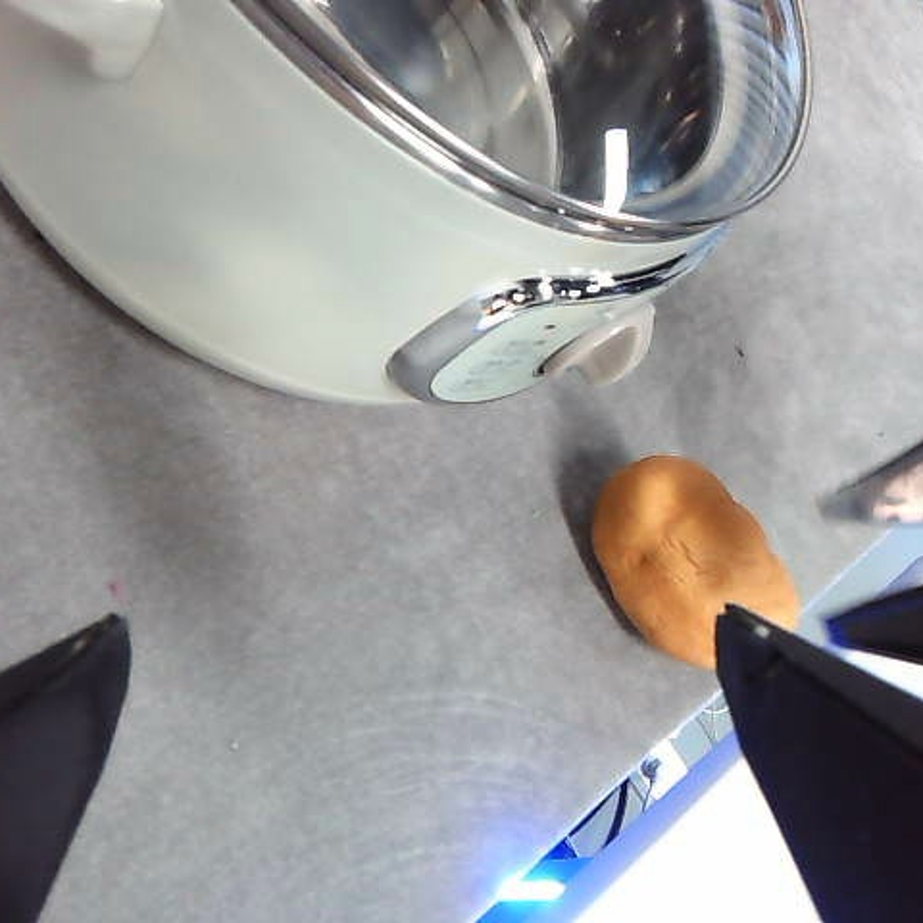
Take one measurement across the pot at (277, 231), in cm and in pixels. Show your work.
Real size ≈ 20.6 cm
Edge pixels: (16, 202), (758, 202)
Size in the image = 758 - 16 = 742 px
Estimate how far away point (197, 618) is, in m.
0.265
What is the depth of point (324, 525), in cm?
29.8
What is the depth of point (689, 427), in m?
0.423
